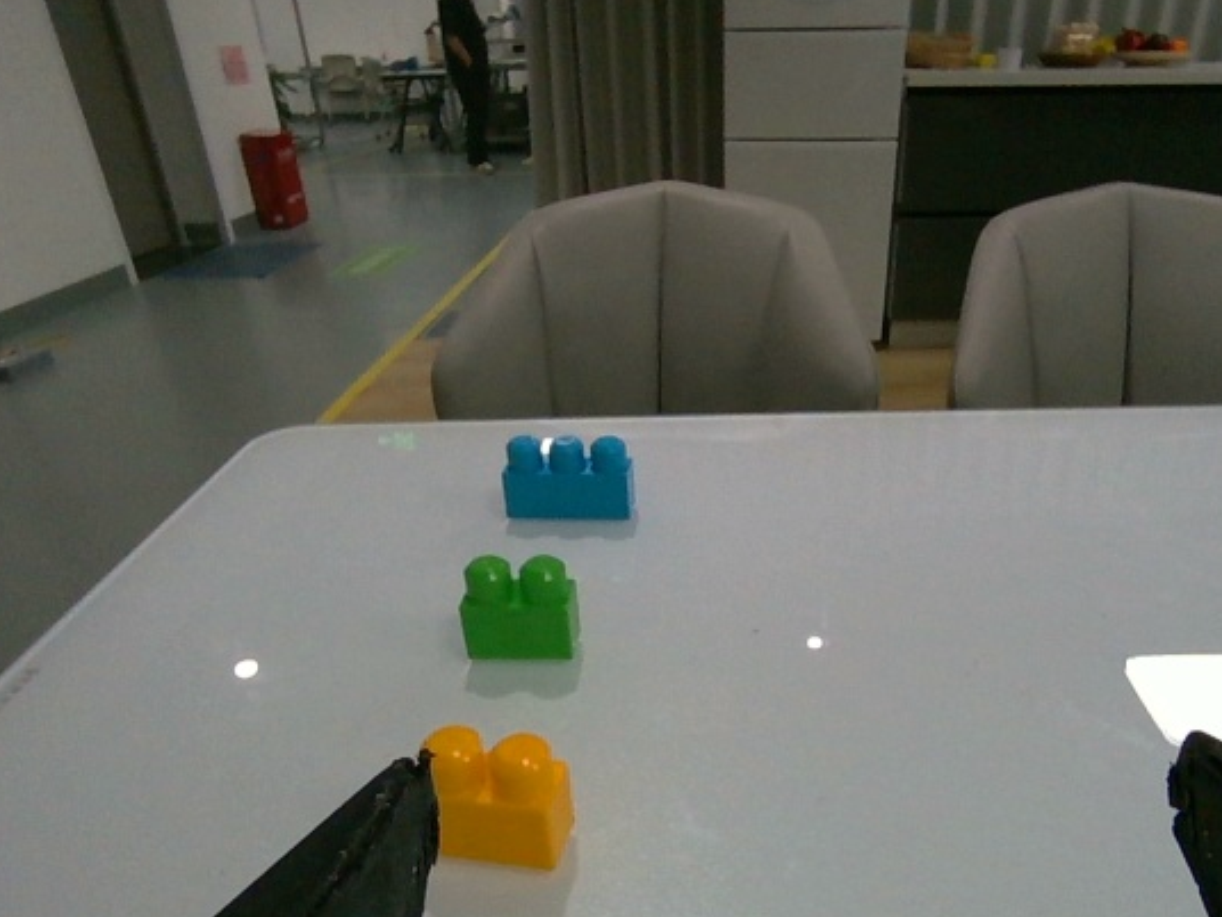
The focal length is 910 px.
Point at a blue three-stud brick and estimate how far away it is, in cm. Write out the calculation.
Location: (564, 487)
Edges: (504, 477), (632, 477)
Apparent size = 632 - 504 = 128 px
True size ≈ 9.7 cm
Distance = focal length · true size / apparent size = 910 · 9.7 / 128 = 69.0 cm
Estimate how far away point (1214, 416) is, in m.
0.866
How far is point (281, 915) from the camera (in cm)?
7.4
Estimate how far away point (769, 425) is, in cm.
86.6
